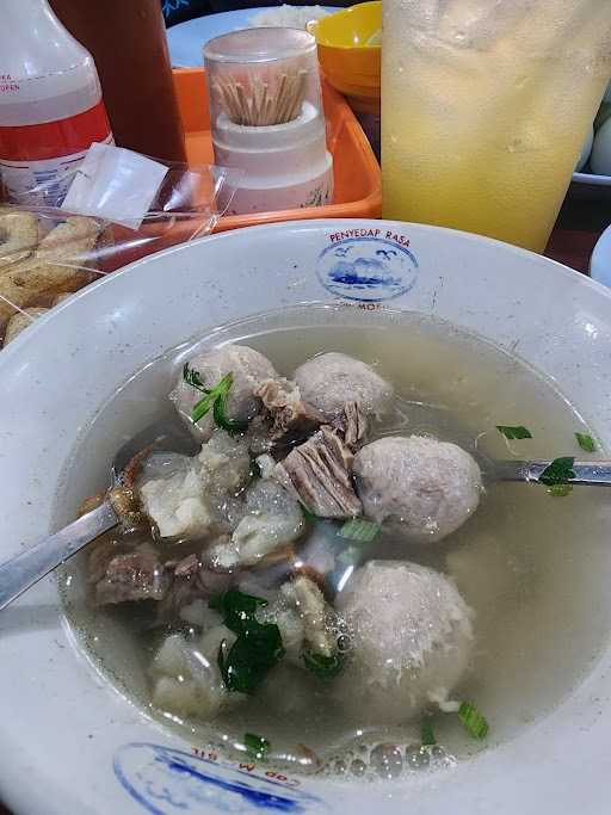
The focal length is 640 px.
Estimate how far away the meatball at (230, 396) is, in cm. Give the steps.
Endpoints: (251, 348), (201, 438)
True size ≈ 3.3 cm
Size in pixels = √((251 − 201)² + (438 − 348)²) = 103 px
Distance from the camera = focal length × true size ÷ size in pixels = 640 × 3.3 ÷ 103 = 20.5 cm
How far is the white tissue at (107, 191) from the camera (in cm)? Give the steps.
Endpoints: (76, 171), (152, 205)
True size ≈ 3.3 cm
Size in pixels = √((152 − 76)² + (205 − 171)²) = 83 px
Distance from the camera = focal length × true size ÷ size in pixels = 640 × 3.3 ÷ 83 = 25.4 cm
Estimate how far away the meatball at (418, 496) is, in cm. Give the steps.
Endpoints: (357, 488), (484, 488)
True size ≈ 3.5 cm
Size in pixels = 484 − 357 = 127 px
Distance from the camera = focal length × true size ÷ size in pixels = 640 × 3.5 ÷ 127 = 17.6 cm
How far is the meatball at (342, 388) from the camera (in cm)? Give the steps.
Endpoints: (294, 382), (389, 383)
True size ≈ 3.1 cm
Size in pixels = √((389 − 294)² + (383 − 382)²) = 95 px
Distance from the camera = focal length × true size ÷ size in pixels = 640 × 3.1 ÷ 95 = 20.9 cm
